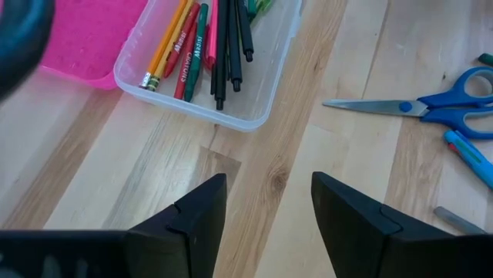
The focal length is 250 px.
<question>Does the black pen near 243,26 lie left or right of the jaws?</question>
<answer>For the black pen near 243,26, it's left.</answer>
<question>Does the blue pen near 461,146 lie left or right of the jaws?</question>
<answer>For the blue pen near 461,146, it's right.</answer>
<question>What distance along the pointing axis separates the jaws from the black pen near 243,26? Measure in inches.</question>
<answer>The black pen near 243,26: 6.6 inches.</answer>
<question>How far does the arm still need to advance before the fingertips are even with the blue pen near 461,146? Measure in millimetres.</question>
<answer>Looks like 118 millimetres.</answer>
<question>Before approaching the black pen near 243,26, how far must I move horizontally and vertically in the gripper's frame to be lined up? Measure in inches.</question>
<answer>Go 0.6 inches left and 3.1 inches up.</answer>
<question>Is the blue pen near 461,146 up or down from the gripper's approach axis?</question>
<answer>It's down in the gripper's frame.</answer>
